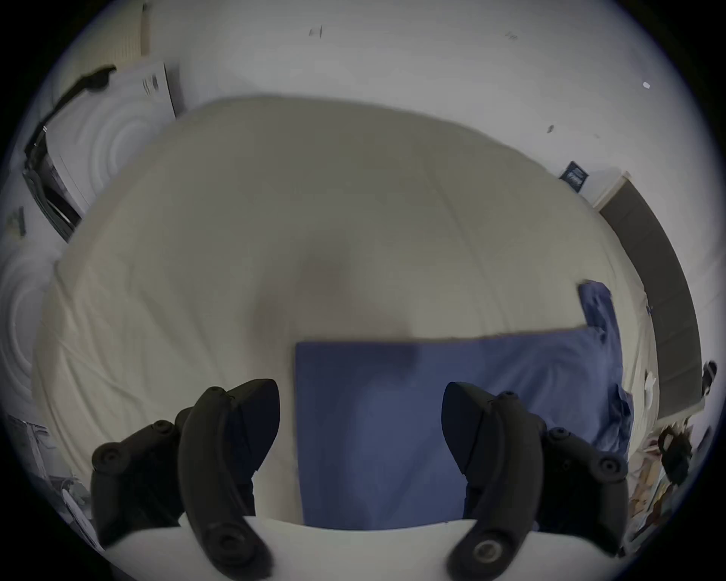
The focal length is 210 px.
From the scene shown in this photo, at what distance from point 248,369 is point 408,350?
13.0cm

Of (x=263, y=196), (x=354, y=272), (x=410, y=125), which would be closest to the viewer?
(x=354, y=272)

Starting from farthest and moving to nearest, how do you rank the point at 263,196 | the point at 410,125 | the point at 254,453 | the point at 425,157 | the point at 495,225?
1. the point at 410,125
2. the point at 425,157
3. the point at 495,225
4. the point at 263,196
5. the point at 254,453

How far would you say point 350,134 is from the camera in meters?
0.32

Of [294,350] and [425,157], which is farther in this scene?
[425,157]

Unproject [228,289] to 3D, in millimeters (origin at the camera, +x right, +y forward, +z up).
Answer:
(-122, 171, 2)

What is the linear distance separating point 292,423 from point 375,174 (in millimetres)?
296

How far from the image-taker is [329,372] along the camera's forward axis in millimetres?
155

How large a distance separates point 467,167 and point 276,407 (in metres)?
0.44

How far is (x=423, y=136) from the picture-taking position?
0.36 meters

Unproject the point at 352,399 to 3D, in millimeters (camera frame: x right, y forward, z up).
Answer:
(-8, 148, -81)

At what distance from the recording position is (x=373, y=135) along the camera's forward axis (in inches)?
12.89

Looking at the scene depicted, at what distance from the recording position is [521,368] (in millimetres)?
173

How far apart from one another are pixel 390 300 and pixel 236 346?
13.7 centimetres

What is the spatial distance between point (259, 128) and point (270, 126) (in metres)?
0.02

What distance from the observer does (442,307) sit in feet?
0.63

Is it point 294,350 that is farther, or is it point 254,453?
point 294,350

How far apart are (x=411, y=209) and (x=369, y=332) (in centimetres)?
15.9

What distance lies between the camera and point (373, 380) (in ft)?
0.51

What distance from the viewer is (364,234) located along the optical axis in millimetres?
216

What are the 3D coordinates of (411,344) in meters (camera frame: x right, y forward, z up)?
(0.040, 0.172, -0.044)

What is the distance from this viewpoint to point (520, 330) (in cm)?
19.3

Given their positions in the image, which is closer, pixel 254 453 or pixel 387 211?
pixel 254 453
